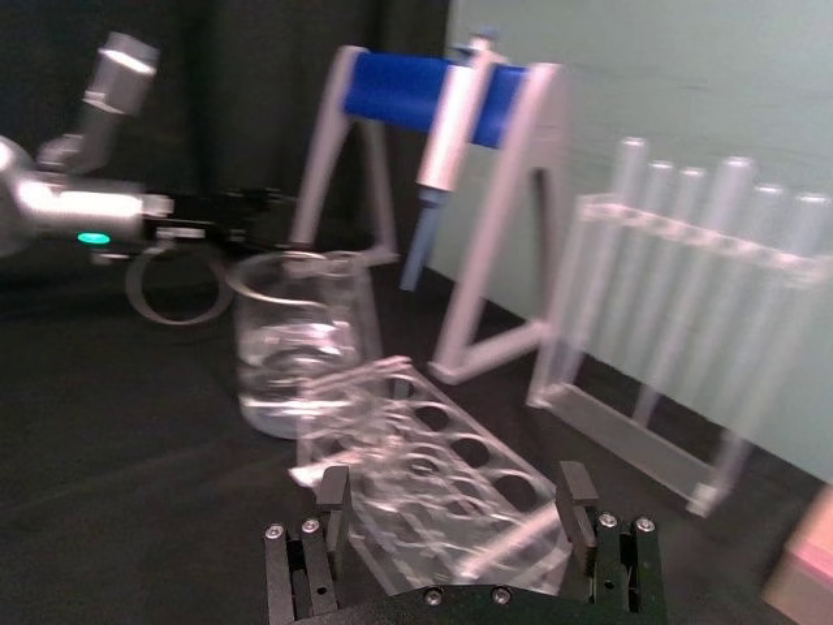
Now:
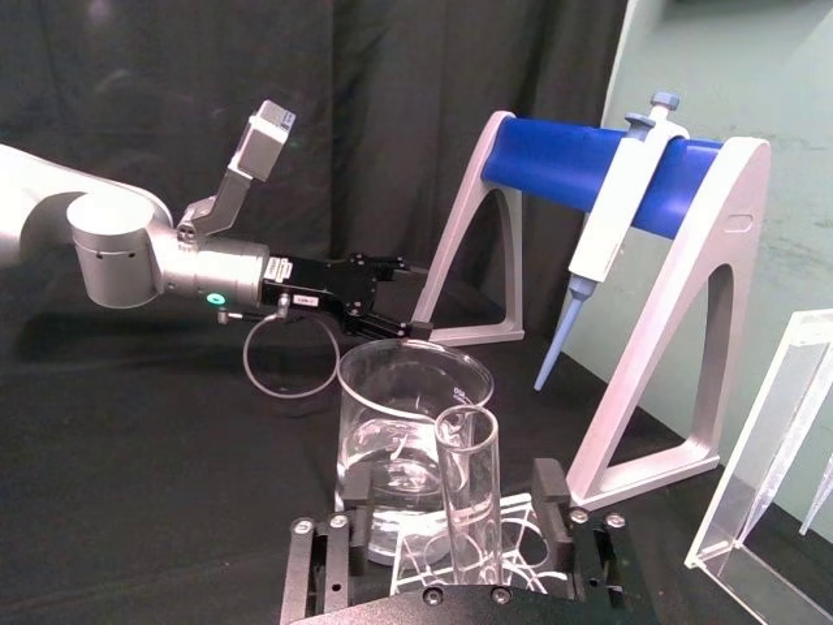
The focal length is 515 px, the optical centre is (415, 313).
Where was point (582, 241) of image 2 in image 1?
[425, 157]
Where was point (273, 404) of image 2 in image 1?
[168, 336]
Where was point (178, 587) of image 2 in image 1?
[111, 484]
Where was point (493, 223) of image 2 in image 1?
[358, 159]
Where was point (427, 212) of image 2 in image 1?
[294, 152]
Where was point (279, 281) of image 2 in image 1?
[161, 216]
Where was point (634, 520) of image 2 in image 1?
[492, 380]
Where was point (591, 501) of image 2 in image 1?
[459, 373]
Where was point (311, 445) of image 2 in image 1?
[212, 364]
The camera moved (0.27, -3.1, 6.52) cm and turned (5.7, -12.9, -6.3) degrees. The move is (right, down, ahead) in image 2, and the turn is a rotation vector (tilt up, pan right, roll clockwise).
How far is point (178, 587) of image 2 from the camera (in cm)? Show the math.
Match in image 1: (111, 484)
Lens distortion: small
Without the rotation = (111, 484) rotated by (-5.7, 12.9, 6.3) degrees = (226, 496)
Disparity in y = 496 − 587 = -91 px
Pixels from centre = 496 − 313 = 183 px
Depth = (focal length × move down − pixels from centre × move ahead) ÷ disparity = (515 × (-3.1) − 183 × 6.52) ÷ (-91) = (-1596.5 − 1193.16) ÷ (-91) = -2789.66 ÷ (-91) = 30.7 cm
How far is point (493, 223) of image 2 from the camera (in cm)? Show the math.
Match in image 1: (358, 159)
Lens distortion: small
Without the rotation = (358, 159) rotated by (-5.7, 12.9, 6.3) degrees = (488, 214)
Disparity in y = 214 − 223 = -9 px, too small to triangulate
Depth ≈ 100.4 cm
